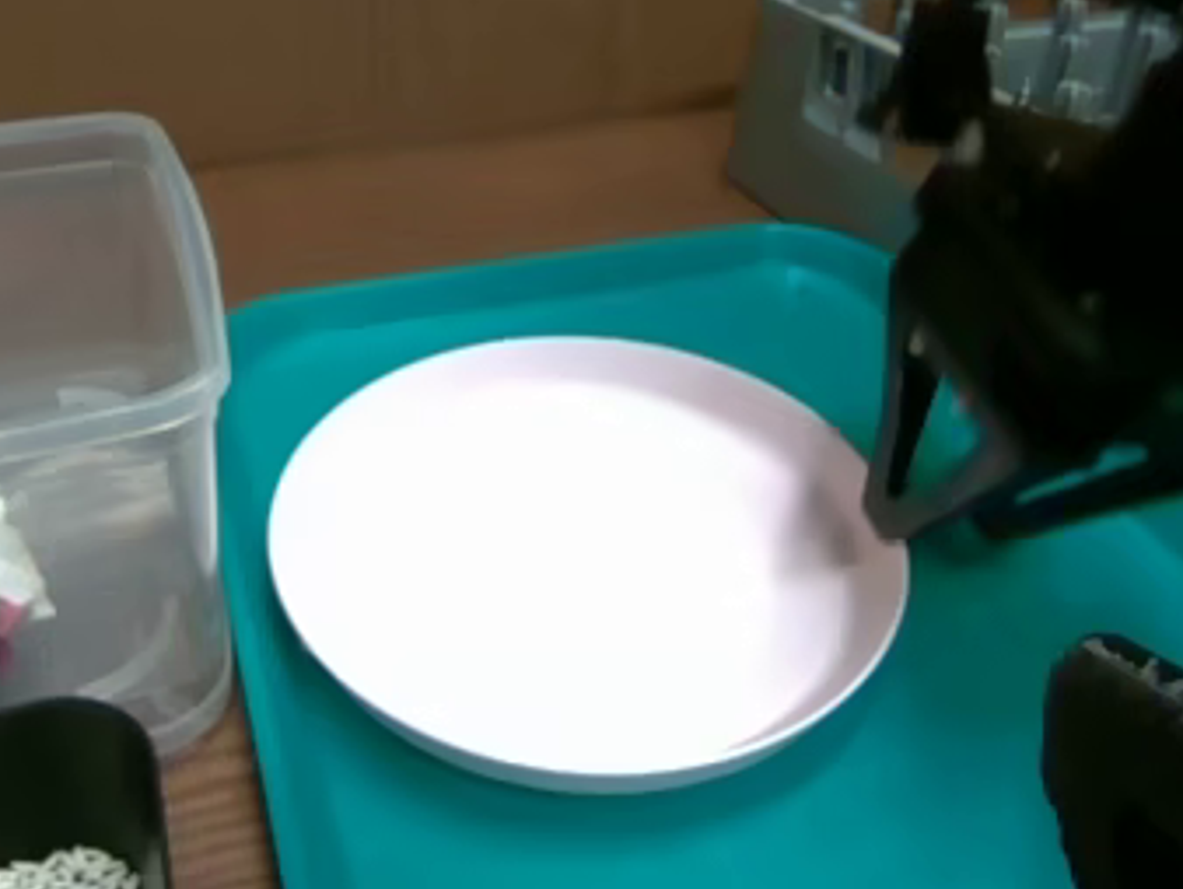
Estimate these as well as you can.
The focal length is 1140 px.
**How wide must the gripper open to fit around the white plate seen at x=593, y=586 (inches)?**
About 7 in.

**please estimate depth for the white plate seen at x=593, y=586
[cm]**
About 34 cm.

